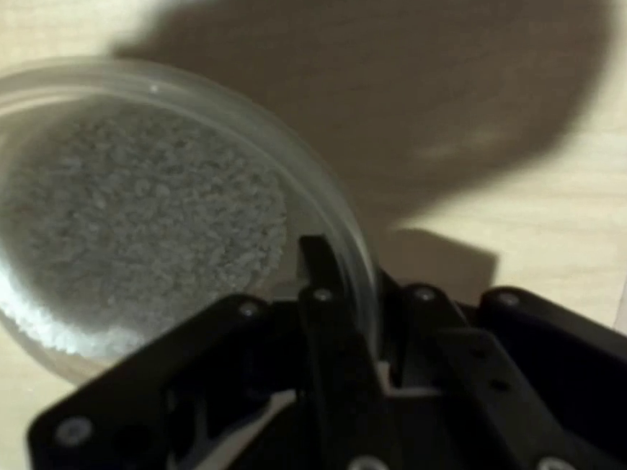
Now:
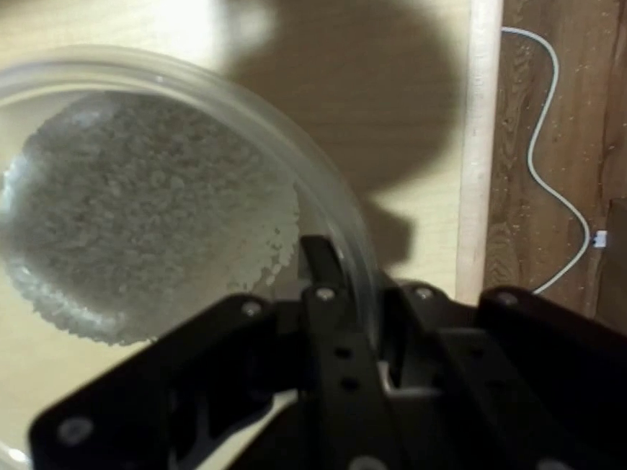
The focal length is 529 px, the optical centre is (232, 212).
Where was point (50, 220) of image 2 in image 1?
moved
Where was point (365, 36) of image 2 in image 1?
[511, 43]
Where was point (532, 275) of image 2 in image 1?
hidden
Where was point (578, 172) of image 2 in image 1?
hidden
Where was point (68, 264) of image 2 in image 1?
moved
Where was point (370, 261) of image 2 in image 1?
on the gripper
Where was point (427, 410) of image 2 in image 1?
on the gripper
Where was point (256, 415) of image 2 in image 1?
on the gripper
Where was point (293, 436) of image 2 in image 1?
on the gripper
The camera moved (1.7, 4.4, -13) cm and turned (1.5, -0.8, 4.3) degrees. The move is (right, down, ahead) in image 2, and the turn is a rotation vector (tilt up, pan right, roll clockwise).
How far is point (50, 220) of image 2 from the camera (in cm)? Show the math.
Same point in image 1: it moved, so can't triangulate
Depth: about 20.4 cm
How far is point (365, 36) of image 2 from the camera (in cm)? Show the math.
Same point in image 1: (511, 43)
Lens distortion: small
Without the rotation = (511, 43) rotated by (-1.5, 0.8, -4.3) degrees = (505, 36)
Disparity in x = 505 - 365 = 140 px
Pixels from centre = 505 - 232 = 273 px
Depth = (focal length * move right - pixels from centre * move ahead) / disparity = (529 * 1.7 - 273 * (-13)) / 140 = (899.3 - (-3549)) / 140 = 4448.3 / 140 = 31.8 cm
